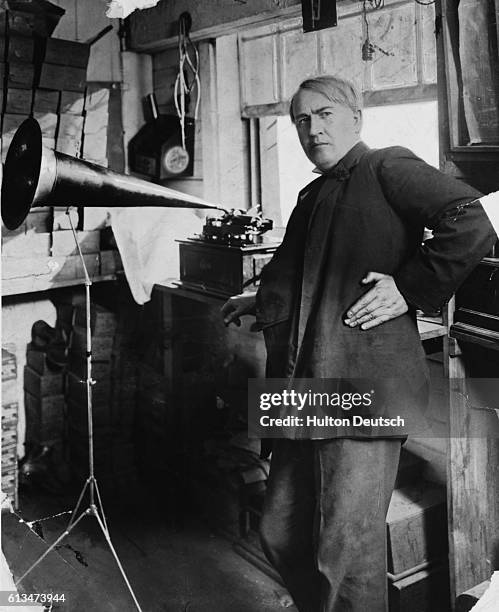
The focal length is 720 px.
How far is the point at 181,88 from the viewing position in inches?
177

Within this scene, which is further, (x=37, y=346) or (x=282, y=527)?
(x=37, y=346)

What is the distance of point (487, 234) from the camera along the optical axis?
6.72ft

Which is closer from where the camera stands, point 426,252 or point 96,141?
point 426,252

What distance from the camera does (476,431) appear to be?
2.61 meters

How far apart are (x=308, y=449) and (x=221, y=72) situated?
264 centimetres

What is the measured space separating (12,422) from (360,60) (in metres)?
2.84

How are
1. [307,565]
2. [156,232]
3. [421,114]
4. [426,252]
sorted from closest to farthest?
[426,252], [307,565], [421,114], [156,232]

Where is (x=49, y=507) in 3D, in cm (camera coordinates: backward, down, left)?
(-439, 122, 121)

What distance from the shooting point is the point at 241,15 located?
377cm

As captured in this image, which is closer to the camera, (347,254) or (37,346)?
(347,254)

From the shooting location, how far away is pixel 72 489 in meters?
4.61

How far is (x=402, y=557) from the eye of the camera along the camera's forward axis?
2807 mm

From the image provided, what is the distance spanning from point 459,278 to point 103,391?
3112 mm

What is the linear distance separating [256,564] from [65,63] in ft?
9.92

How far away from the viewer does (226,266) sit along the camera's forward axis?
11.8 feet

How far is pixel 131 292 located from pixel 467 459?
101 inches

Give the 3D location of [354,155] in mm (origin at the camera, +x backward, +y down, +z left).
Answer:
(-2281, -475, -331)

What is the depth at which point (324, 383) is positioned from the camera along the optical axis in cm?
232

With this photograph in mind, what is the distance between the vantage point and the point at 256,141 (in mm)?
4387

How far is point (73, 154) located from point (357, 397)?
2.91m

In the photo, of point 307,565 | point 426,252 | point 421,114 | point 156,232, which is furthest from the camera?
point 156,232

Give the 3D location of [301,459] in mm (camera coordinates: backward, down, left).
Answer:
(-2600, 552, -187)
